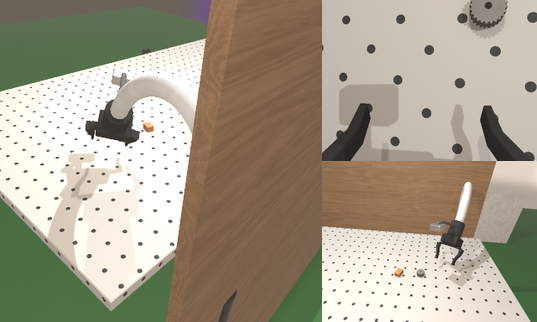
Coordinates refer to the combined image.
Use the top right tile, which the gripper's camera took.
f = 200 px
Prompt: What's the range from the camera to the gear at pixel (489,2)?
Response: 18.0 centimeters.

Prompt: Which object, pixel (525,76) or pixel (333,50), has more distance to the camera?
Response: Pixel (333,50).

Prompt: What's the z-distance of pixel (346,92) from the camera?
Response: 23.1 centimeters.

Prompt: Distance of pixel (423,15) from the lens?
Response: 21.1 centimeters.

